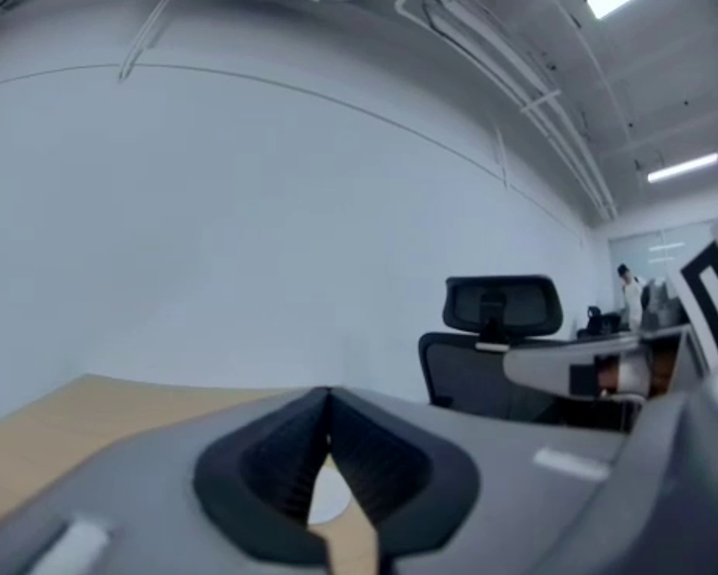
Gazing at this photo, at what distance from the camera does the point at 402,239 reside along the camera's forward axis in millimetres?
1169

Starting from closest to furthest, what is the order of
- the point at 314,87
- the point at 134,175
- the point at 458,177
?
the point at 134,175
the point at 314,87
the point at 458,177

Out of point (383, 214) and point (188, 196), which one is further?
point (383, 214)

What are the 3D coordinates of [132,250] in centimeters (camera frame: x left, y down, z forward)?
(78.0, -12.5, 58.0)

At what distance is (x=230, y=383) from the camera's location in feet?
2.370

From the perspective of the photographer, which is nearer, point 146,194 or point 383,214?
point 146,194

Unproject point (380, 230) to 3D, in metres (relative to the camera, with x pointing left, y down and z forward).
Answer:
(-0.107, -0.272, 1.104)

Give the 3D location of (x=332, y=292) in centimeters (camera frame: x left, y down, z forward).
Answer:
(10.6, 1.9, 95.0)

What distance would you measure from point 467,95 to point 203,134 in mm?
2416

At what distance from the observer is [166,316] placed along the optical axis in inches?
24.90

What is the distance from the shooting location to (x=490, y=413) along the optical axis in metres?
0.664

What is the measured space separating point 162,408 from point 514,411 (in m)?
1.000

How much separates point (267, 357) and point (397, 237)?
0.810 metres

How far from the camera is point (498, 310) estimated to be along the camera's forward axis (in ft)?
1.924

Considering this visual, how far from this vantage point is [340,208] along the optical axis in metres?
1.007

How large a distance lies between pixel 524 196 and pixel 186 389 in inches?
115.72

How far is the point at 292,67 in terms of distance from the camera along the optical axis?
3.130 ft

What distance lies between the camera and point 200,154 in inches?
28.22

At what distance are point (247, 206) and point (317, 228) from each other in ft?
0.976

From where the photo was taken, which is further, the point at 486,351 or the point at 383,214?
the point at 383,214

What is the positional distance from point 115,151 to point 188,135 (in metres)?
0.316

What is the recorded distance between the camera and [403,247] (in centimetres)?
116.7

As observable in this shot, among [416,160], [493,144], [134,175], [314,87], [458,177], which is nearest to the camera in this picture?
[134,175]
